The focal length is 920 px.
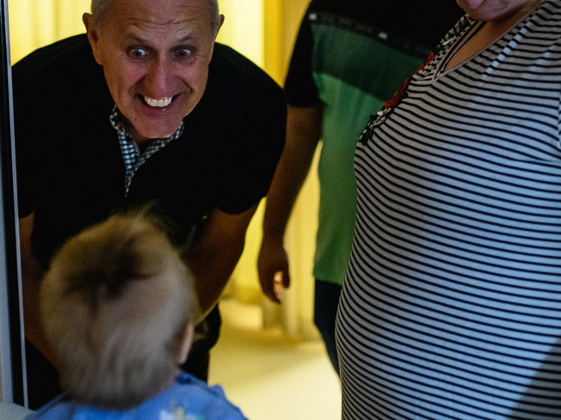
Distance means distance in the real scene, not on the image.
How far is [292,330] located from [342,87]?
1.84 metres

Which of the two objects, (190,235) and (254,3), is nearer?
(190,235)

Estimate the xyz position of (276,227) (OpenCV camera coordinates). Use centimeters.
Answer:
(-1, 4, 216)

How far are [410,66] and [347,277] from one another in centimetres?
95

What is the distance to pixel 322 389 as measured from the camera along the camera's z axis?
3288 mm

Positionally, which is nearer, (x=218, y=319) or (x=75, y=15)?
(x=218, y=319)

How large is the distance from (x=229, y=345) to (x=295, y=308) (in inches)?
12.2

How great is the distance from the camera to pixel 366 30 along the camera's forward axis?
2.08m

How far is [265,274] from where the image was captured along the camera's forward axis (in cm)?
216

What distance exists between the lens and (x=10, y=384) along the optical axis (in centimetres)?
158

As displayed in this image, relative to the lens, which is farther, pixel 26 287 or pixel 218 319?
pixel 218 319

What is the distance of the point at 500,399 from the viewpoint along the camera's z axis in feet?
3.18

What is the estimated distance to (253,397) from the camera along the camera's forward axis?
321 cm

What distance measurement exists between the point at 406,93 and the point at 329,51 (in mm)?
985

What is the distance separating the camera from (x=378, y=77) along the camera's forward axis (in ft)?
6.73

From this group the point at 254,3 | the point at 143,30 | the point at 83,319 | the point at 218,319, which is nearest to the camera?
the point at 83,319

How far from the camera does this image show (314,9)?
85.1 inches

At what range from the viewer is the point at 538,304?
929 mm

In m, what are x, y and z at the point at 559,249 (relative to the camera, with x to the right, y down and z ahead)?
(0.27, 0.04, 0.91)

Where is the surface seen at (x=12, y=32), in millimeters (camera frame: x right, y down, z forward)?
(-1297, -862, 4389)

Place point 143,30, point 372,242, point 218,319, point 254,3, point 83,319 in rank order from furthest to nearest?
point 254,3 > point 218,319 > point 143,30 > point 372,242 > point 83,319

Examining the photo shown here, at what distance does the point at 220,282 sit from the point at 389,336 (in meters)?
0.71

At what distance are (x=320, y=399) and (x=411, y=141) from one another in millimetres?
2289
